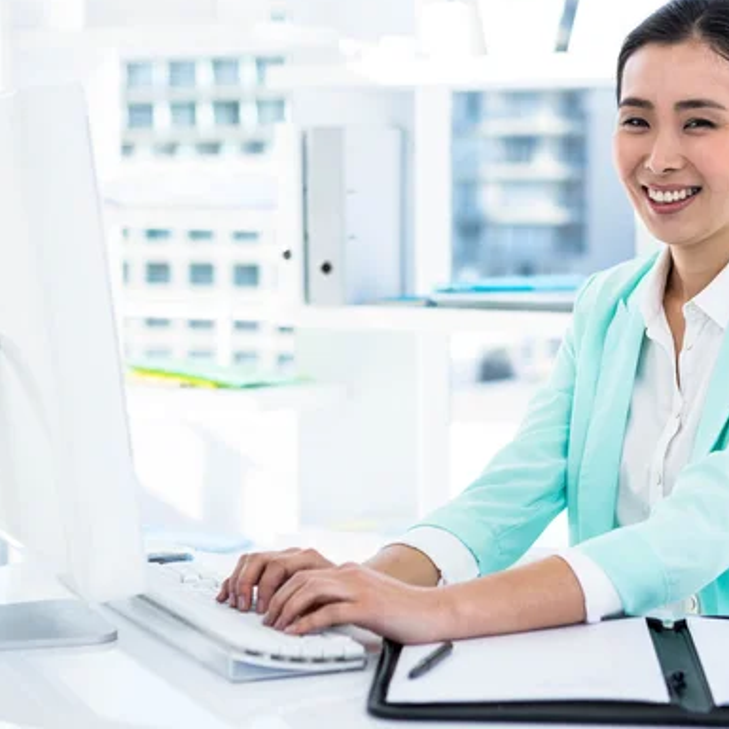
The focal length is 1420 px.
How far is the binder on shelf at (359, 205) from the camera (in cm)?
241.6
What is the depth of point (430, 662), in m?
1.07
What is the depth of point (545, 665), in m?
1.06
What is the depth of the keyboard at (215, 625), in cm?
111.6
